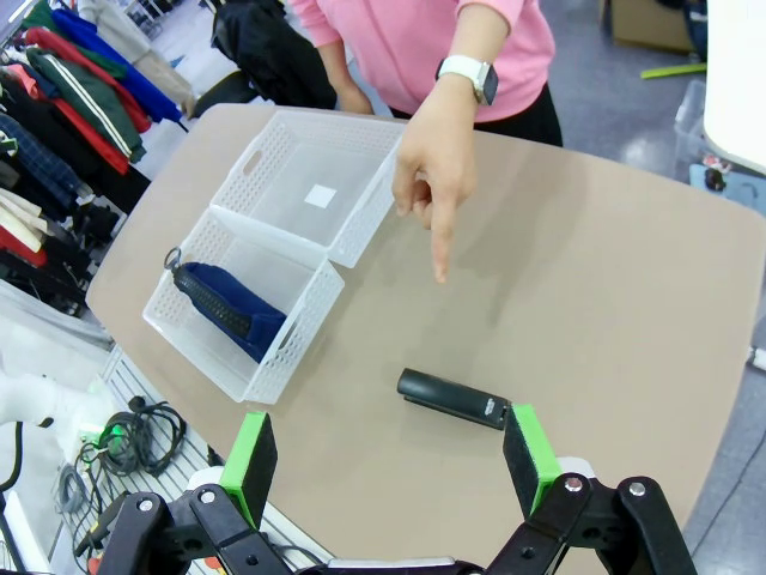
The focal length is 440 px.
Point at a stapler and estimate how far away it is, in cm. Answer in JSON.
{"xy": [454, 399], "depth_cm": 42.5}
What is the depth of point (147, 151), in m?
2.996
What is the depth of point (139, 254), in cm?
85.0
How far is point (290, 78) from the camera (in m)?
1.901
